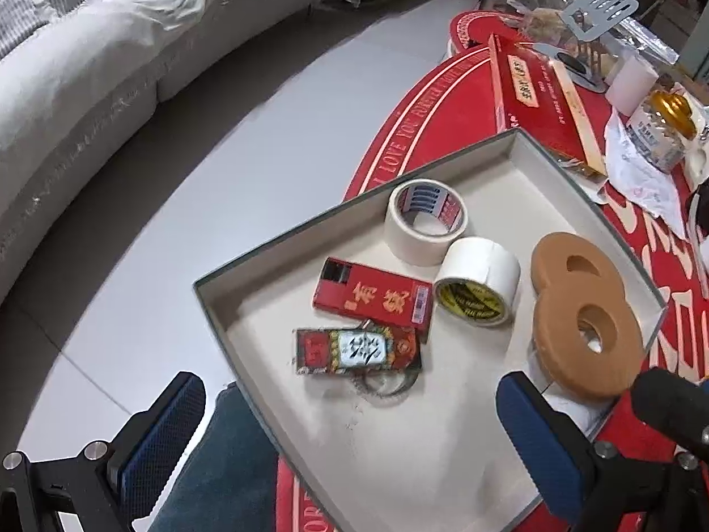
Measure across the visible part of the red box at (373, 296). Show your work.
Actual span ~ 7.0 cm
Opposite edges: (318, 281), (431, 312)
Span in the image = sqrt((431 - 318)**2 + (312 - 281)**2) = 117 px
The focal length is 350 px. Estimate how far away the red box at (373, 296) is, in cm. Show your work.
Depth = focal length * actual span / span in the image = 350 * 7.0 / 117 = 20.9 cm
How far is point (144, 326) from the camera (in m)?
0.62
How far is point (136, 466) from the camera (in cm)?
6.1
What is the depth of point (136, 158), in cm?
79.4
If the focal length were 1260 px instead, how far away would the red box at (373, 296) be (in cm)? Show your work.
Depth = focal length * actual span / span in the image = 1260 * 7.0 / 117 = 75.4 cm
